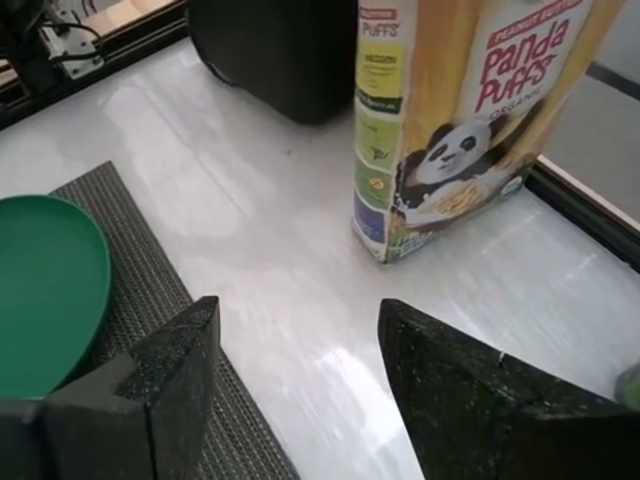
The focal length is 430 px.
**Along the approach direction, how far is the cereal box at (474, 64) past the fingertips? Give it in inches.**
6.5 in

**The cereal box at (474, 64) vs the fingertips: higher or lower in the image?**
higher

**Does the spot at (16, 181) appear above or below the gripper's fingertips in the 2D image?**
above

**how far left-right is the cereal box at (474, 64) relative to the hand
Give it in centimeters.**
10.8 cm right

